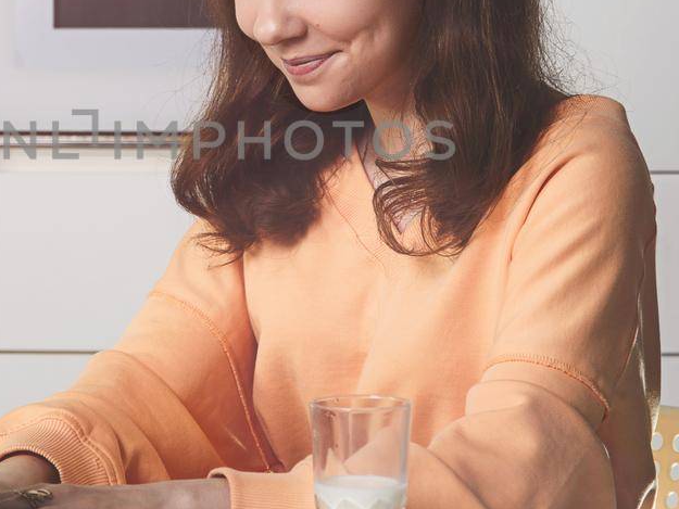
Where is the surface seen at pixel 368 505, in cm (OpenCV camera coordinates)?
(1, 13, 86)

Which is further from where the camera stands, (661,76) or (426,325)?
(661,76)

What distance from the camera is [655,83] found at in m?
2.11

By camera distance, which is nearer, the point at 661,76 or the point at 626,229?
the point at 626,229

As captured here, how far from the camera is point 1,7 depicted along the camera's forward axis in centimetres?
206

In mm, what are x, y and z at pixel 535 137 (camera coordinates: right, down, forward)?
(144, -87, 1232)

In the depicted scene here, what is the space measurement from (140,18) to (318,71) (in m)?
0.90

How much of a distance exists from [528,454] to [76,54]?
1.23m

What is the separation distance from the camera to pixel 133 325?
4.26ft

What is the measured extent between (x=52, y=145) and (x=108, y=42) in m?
0.15

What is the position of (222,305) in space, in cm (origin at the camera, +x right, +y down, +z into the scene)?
(-9, 4, 131)

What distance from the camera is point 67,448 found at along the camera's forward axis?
1.11 meters

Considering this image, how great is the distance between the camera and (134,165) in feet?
6.90

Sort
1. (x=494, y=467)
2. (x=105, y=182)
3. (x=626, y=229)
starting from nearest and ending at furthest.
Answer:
1. (x=494, y=467)
2. (x=626, y=229)
3. (x=105, y=182)

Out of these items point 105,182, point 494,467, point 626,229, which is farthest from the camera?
point 105,182

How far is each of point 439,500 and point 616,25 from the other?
128 centimetres

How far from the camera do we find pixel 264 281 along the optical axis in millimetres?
1305

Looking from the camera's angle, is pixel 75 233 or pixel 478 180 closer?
pixel 478 180

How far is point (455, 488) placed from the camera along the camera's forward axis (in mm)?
939

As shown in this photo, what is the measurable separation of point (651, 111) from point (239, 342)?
96cm

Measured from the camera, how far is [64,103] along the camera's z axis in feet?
6.84

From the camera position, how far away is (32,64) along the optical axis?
6.80 ft

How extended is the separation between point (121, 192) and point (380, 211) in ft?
2.97
